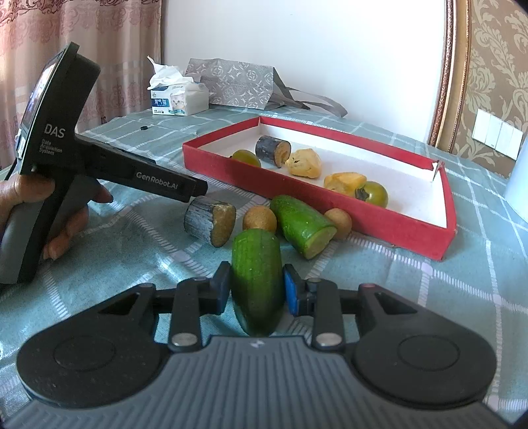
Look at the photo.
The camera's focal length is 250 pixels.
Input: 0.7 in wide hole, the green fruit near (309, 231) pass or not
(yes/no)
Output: No.
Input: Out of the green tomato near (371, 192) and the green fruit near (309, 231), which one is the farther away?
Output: The green tomato.
